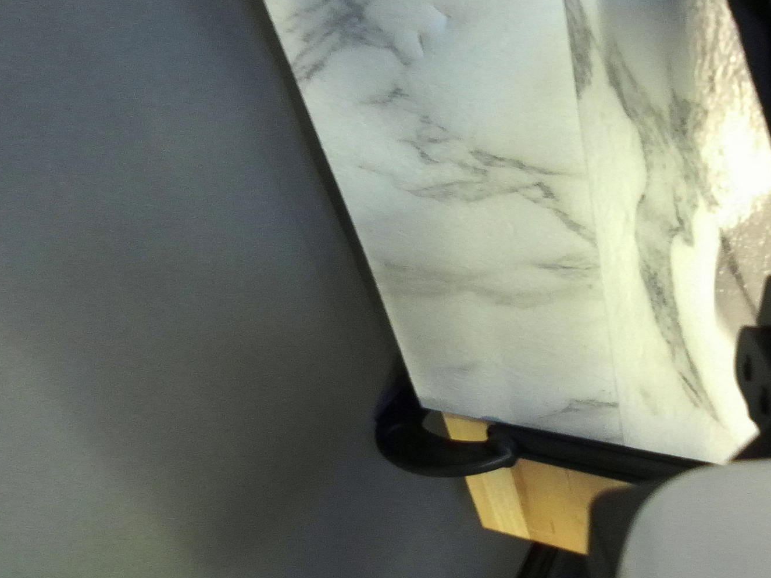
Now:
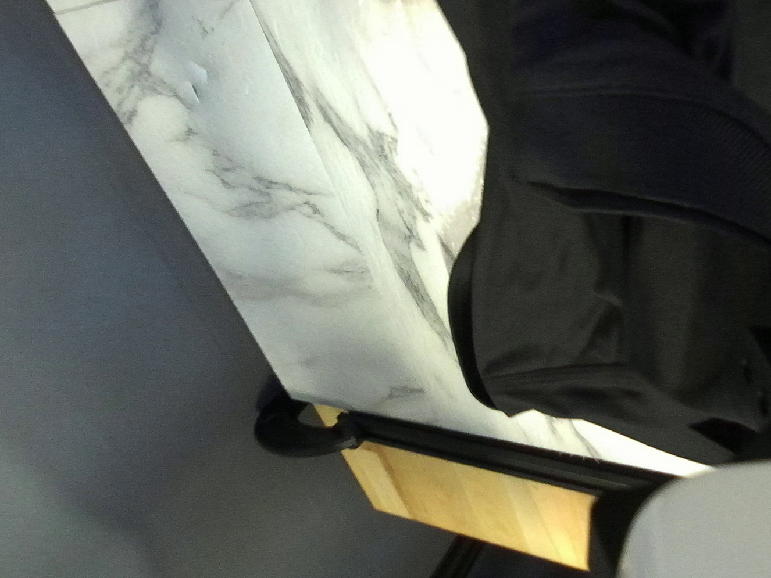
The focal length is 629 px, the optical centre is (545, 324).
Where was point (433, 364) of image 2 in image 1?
[644, 376]
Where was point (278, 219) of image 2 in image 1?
[487, 203]
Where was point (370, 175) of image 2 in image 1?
[650, 154]
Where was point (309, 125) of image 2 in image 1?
[582, 90]
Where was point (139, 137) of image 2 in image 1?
[315, 97]
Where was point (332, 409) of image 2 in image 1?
[468, 420]
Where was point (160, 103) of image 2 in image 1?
[364, 55]
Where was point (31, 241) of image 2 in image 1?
[185, 219]
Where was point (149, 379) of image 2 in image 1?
[287, 385]
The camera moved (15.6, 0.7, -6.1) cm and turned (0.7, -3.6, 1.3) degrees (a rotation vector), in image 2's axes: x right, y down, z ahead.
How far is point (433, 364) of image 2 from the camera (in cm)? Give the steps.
Same point in image 1: (644, 376)
Lens distortion: small
Corrected for the turn = (644, 376) rotated by (-0.7, 3.6, -1.3) degrees = (686, 382)
Disparity in x = 686 - 433 = 253 px
Pixels from centre = 686 - 545 = 141 px
Depth = (focal length · move right - pixels from centre · move ahead) / disparity = (629 · 15.6 - 141 · (-6.1)) / 253 = (9812.4 - (-860.1)) / 253 = 10672.5 / 253 = 42.2 cm
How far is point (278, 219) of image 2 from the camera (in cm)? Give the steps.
Same point in image 1: (487, 203)
Lens distortion: small
Corrected for the turn = (487, 203) rotated by (-0.7, 3.6, -1.3) degrees = (524, 212)
Disparity in x = 524 - 278 = 246 px
Pixels from centre = 524 - 545 = -21 px
Depth = (focal length · move right - pixels from centre · move ahead) / disparity = (629 · 15.6 - (-21) · (-6.1)) / 246 = (9812.4 - 128.1) / 246 = 9684.3 / 246 = 39.4 cm
